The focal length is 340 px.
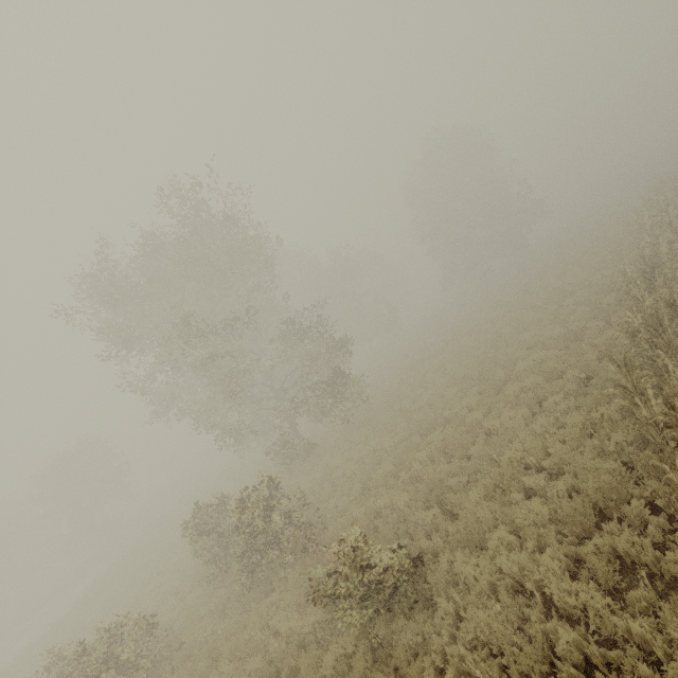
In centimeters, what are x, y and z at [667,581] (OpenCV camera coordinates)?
(493, 363, 508)

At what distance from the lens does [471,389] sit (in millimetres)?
14328

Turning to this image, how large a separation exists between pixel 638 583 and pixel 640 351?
6.03 m

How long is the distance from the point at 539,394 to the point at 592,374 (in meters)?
1.63

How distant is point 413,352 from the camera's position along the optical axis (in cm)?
2933

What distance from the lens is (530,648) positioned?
16.4 ft

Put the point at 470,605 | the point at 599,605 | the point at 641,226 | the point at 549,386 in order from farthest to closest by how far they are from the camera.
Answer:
the point at 641,226 > the point at 549,386 > the point at 470,605 > the point at 599,605

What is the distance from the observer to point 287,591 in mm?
10141

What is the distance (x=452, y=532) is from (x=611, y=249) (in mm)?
20692

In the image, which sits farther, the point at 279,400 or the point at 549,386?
the point at 279,400

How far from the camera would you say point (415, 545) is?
26.9 feet

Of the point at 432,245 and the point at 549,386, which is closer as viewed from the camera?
the point at 549,386

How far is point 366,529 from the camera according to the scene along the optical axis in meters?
10.3

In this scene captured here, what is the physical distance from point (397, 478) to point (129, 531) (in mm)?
34382

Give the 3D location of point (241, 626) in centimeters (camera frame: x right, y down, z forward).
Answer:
(-279, 819, 966)

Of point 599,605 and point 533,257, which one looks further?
point 533,257

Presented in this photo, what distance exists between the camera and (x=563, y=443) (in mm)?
8852

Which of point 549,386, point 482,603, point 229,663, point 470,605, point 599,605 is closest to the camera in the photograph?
point 599,605
